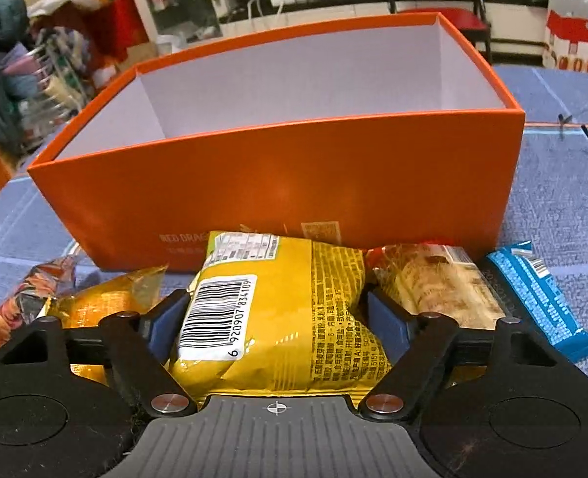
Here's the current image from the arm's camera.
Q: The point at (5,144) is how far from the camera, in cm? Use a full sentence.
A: The point at (5,144) has a depth from the camera of 111.3 centimetres.
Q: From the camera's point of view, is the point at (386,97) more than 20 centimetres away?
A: Yep.
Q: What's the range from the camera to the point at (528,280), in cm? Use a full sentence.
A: Looking through the camera, the point at (528,280) is about 16.2 centimetres away.
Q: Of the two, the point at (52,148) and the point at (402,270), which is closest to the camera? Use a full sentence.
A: Comparing how far the point at (52,148) and the point at (402,270) are from the camera, the nearer is the point at (402,270).
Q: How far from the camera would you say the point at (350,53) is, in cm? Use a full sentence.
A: The point at (350,53) has a depth from the camera of 27.1 centimetres.
